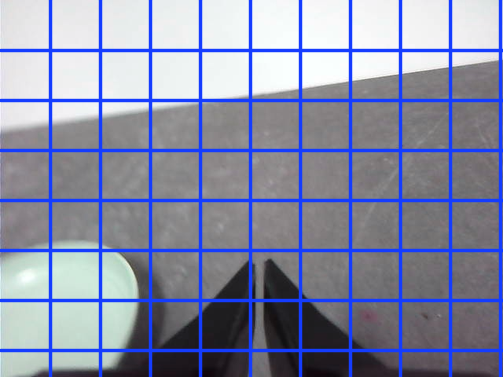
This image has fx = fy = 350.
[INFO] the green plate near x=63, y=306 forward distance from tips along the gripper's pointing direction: 14 centimetres
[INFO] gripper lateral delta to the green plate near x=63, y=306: 17 centimetres left
